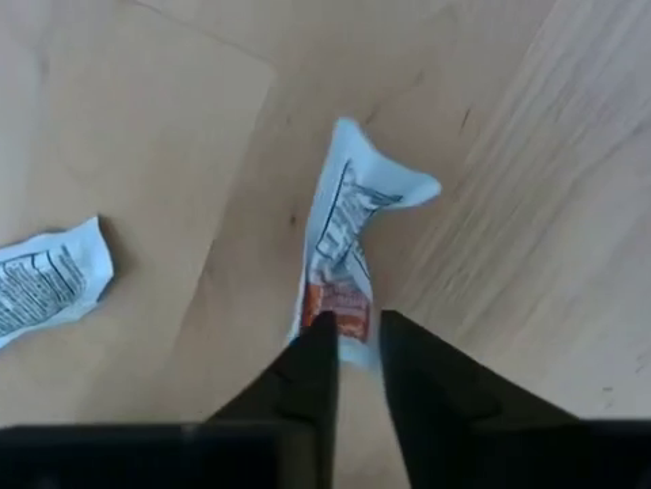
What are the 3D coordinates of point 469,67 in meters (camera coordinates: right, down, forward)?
(0.030, -0.037, 0.093)

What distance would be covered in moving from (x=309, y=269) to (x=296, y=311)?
15 millimetres

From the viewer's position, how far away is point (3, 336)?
0.118m

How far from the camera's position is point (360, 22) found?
9.0 centimetres

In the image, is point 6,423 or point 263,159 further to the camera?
point 6,423

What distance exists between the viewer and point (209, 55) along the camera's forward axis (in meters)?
0.092

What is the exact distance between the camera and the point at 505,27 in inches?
3.56

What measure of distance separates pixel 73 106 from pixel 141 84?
0.66 inches

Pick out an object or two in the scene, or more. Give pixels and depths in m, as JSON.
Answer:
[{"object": "small white printed packet", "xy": [354, 223], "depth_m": 0.102}]

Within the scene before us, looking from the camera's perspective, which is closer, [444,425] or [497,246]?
[444,425]

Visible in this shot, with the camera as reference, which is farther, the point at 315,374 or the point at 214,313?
the point at 214,313

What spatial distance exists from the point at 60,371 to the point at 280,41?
110mm

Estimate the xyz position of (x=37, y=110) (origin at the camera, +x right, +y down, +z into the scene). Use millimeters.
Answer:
(-65, -30, 96)

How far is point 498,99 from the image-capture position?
0.315 ft

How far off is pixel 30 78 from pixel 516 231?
11.7 cm

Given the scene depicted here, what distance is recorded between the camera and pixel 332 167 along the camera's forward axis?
101 mm

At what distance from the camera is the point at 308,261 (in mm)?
108

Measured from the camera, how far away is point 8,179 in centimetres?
10.2
